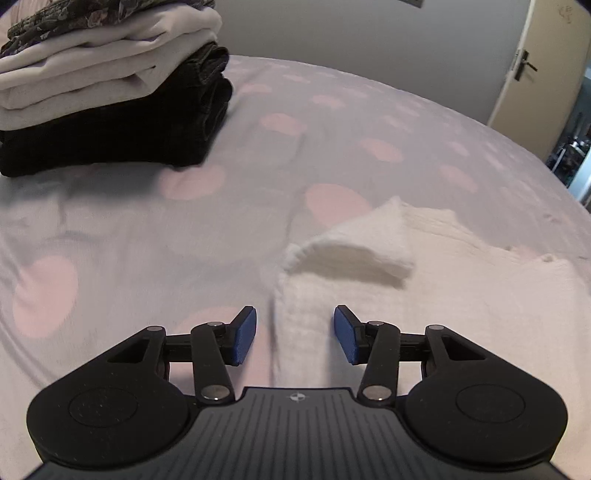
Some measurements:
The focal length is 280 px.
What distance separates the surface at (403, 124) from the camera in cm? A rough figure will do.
49 cm from the camera.

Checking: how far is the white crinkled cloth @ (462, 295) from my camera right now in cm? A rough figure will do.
Around 20 cm.

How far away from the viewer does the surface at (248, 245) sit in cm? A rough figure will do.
About 21 cm.

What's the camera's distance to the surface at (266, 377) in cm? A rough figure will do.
Its depth is about 14 cm.

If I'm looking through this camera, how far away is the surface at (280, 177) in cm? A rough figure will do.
About 27 cm from the camera.

